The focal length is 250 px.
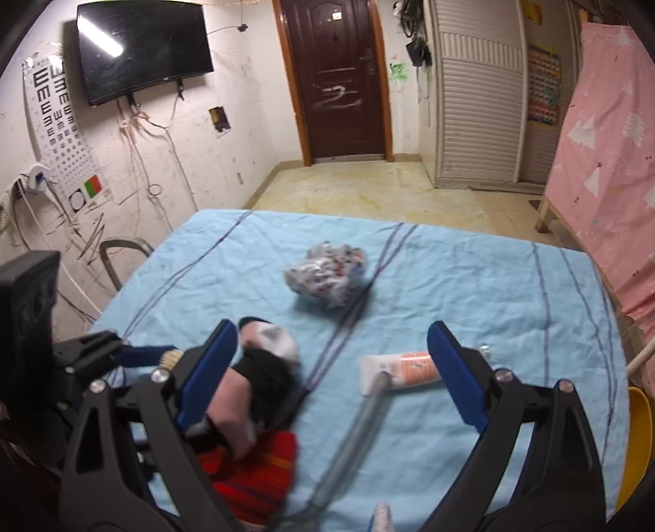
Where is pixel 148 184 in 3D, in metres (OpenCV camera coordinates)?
(-0.858, -0.344, 0.914)

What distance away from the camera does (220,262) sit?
26.8 cm

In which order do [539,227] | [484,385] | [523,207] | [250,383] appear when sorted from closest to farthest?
[484,385]
[250,383]
[539,227]
[523,207]

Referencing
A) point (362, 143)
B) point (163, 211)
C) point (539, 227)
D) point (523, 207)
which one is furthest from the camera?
point (362, 143)

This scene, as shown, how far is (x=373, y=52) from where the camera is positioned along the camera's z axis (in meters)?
1.650

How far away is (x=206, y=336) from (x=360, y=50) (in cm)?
243.1

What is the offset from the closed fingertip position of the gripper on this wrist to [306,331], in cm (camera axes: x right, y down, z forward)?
(-2.1, 2.1, 6.1)

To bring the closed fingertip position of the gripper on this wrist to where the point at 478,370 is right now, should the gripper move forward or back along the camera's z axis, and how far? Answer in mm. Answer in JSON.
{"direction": "back", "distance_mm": 58}

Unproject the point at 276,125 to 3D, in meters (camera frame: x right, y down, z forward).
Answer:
(-0.548, -1.319, 2.210)

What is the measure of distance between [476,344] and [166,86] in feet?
5.105

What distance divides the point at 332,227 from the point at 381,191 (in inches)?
67.09

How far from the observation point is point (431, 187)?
184.0 cm

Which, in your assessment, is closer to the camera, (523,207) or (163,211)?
(163,211)

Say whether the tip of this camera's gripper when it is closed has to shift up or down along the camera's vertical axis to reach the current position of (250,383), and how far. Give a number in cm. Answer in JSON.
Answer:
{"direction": "down", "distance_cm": 3.2}

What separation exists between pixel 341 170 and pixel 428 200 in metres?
0.934

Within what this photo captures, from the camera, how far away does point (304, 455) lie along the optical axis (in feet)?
0.386

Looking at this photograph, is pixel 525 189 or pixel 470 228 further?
pixel 525 189

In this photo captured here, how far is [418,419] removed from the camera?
12.7 cm

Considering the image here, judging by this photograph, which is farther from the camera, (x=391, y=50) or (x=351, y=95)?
(x=351, y=95)

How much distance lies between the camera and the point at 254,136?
1.984 m

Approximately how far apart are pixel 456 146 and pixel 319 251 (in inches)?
72.28

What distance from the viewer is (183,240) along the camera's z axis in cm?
31.6

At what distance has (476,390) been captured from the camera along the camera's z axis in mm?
63

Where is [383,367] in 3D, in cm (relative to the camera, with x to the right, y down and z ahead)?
(3.4, 7.2, 15.3)

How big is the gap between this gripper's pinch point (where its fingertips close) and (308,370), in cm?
5.8

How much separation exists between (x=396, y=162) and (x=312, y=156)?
2.786 ft

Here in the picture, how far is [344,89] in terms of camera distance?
1.953 meters
